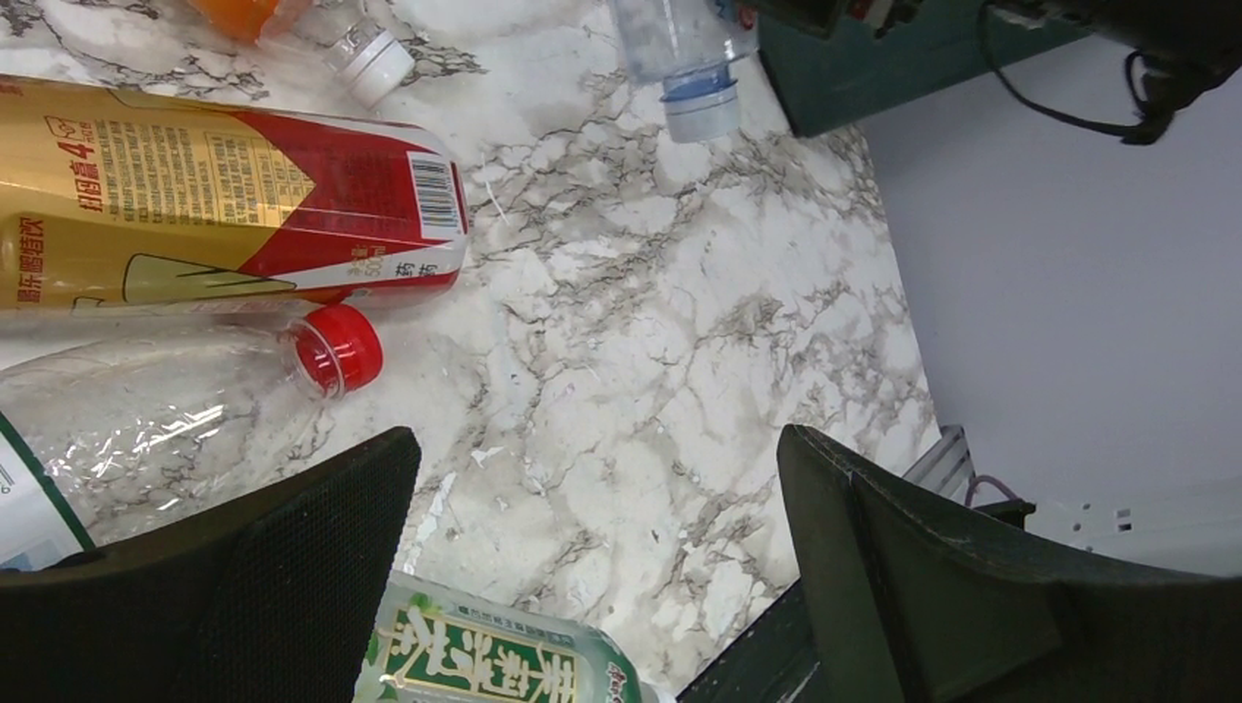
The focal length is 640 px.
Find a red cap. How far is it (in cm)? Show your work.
Pixel: (339, 321)
Edge pixels: (320, 309), (358, 387)
Apparent size = √((358 − 320)² + (387 − 309)²) = 87 px
Actual size ≈ 3.0 cm
Distance = focal length × actual size ÷ apparent size = 640 × 3.0 ÷ 87 = 22.1 cm
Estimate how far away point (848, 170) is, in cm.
70.0
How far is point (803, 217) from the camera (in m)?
0.601
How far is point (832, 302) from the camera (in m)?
0.612
